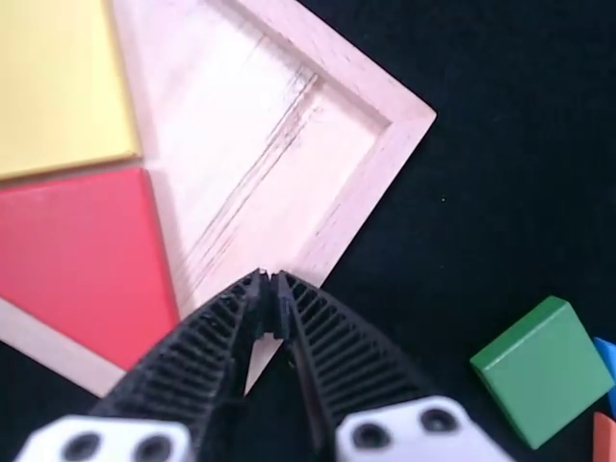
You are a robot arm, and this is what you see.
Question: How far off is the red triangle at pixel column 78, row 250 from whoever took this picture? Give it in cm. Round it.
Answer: 12 centimetres

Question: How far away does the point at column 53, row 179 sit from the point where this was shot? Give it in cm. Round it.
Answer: 12 centimetres

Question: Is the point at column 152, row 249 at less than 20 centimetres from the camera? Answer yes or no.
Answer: yes

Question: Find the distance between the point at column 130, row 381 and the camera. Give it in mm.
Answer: 87 millimetres

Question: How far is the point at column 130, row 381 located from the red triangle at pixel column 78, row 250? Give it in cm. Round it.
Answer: 5 centimetres

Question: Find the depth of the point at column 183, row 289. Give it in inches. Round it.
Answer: 5 inches

